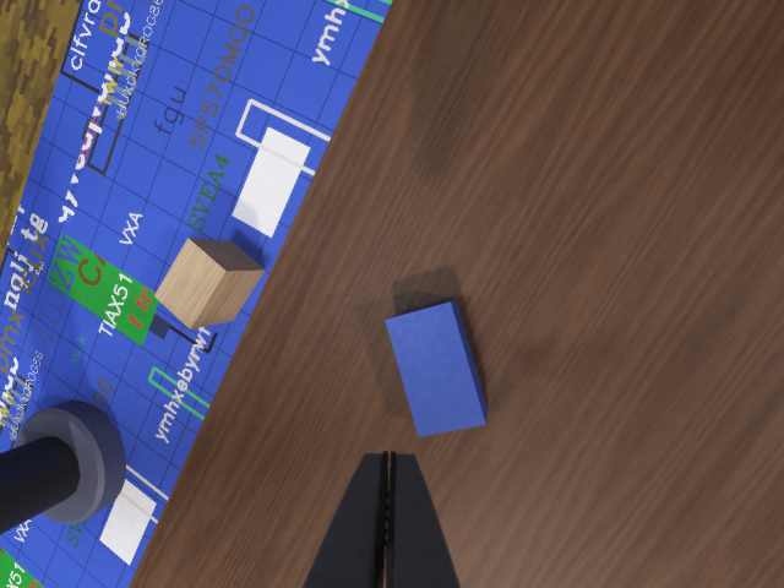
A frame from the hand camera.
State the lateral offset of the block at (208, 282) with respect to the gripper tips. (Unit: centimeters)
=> left: 10.8 cm
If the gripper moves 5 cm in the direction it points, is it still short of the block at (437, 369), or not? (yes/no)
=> yes
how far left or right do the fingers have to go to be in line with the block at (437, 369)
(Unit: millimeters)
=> right: 23 mm
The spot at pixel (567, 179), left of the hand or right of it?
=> right
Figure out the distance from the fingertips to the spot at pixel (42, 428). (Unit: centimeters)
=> 32.3 cm
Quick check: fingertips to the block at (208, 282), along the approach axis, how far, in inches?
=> 4.5 in
